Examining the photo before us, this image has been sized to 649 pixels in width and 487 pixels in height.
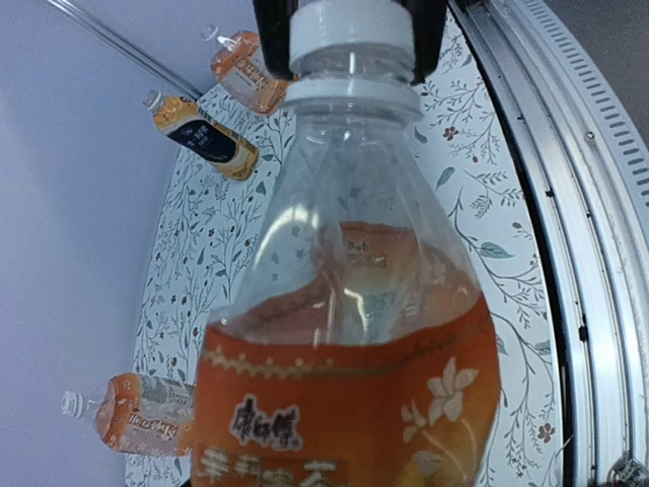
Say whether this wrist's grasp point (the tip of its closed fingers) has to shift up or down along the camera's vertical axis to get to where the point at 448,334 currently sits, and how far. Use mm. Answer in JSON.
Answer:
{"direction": "up", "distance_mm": 36}

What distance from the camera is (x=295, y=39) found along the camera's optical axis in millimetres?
63

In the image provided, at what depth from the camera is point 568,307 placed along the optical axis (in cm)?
22.8

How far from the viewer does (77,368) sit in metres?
0.522

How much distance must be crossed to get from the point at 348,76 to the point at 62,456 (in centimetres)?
75.5

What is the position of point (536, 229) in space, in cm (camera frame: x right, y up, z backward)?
(19.8, 0.9, -27.6)

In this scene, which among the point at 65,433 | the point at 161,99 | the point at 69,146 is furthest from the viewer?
the point at 69,146

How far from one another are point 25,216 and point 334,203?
729 mm

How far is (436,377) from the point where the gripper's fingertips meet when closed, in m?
0.056

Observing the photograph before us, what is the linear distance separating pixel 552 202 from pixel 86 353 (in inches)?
30.44

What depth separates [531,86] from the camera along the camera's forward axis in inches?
12.30

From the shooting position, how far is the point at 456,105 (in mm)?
365

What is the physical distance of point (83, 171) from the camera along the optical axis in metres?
0.628

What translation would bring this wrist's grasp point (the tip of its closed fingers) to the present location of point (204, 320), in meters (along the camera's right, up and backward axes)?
(-0.180, -0.072, -0.407)

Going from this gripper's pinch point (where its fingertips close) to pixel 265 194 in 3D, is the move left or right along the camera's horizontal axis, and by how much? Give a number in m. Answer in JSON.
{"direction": "left", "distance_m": 0.086}

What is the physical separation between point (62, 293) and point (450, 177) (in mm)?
691

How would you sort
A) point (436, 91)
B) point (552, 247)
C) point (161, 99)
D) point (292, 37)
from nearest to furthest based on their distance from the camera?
1. point (292, 37)
2. point (552, 247)
3. point (436, 91)
4. point (161, 99)

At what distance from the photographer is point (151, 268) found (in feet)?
2.227

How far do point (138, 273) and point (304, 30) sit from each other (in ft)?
2.494

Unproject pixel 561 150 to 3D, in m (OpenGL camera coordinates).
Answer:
(0.232, 0.086, -0.272)

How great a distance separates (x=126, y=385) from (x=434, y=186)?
0.416 m

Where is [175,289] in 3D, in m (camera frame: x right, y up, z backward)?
(-0.263, -0.091, -0.584)

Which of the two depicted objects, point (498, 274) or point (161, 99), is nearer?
point (498, 274)

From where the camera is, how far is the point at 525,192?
0.292m

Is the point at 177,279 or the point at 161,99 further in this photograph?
the point at 177,279

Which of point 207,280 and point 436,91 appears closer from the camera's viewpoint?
point 436,91

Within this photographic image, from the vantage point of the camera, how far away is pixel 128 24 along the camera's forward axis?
27.85 inches
